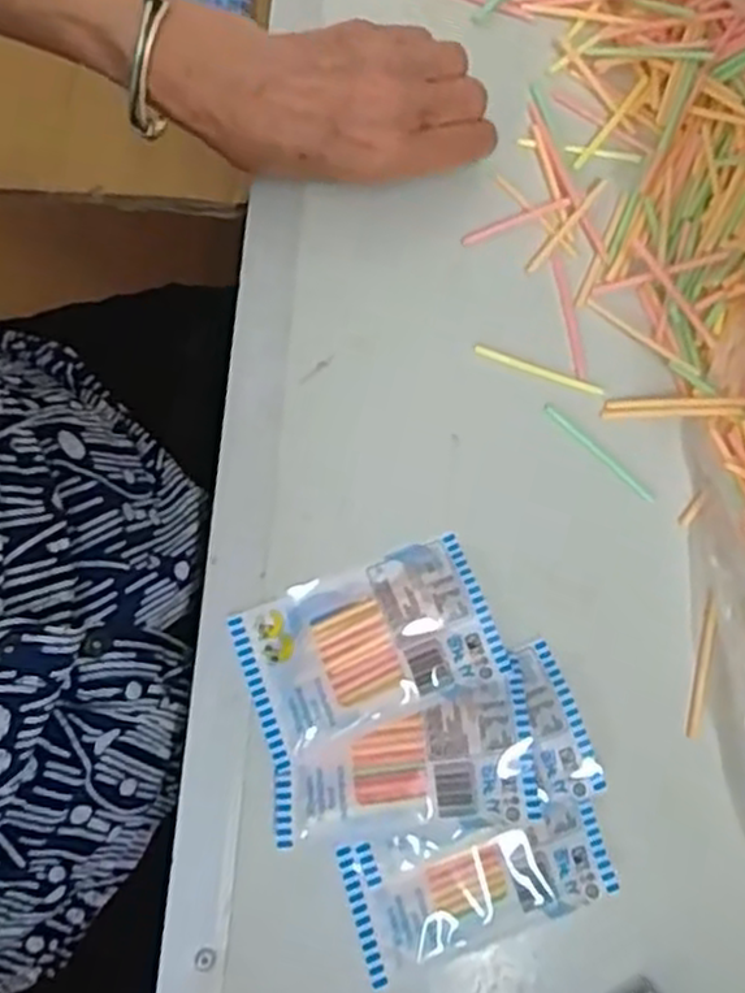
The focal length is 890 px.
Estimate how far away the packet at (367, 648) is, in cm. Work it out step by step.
Endpoints: (249, 694), (481, 592)
Actual size ~ 10.7 cm
Size in pixels = sqrt((481 - 249)**2 + (694 - 592)**2) = 253 px
Distance = focal length * actual size / size in pixels = 890 * 10.7 / 253 = 37.6 cm
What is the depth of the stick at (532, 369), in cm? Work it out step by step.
Endpoints: (474, 350), (605, 395)
Actual size ~ 6.5 cm
Size in pixels = sqrt((605 - 474)**2 + (395 - 350)**2) = 139 px
Distance = focal length * actual size / size in pixels = 890 * 6.5 / 139 = 41.6 cm
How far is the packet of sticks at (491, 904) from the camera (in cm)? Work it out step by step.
Endpoints: (351, 921), (608, 848)
Actual size ~ 10.6 cm
Size in pixels = sqrt((608 - 351)**2 + (921 - 848)**2) = 267 px
Distance = focal length * actual size / size in pixels = 890 * 10.6 / 267 = 35.3 cm
